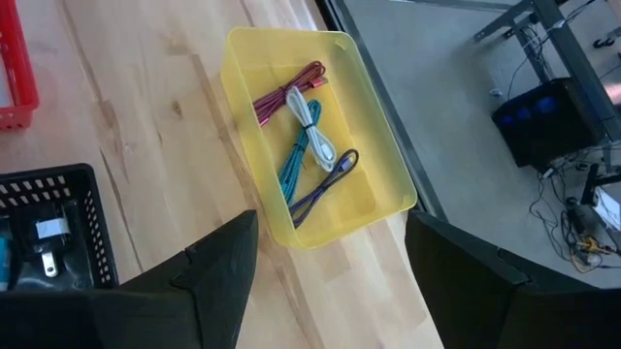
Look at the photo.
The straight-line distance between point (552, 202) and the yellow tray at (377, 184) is 2.72 m.
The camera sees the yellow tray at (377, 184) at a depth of 0.46 m.
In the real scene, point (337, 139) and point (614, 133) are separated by 2.47 m, point to point.
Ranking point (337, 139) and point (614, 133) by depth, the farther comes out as point (614, 133).
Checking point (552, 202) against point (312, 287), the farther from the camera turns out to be point (552, 202).
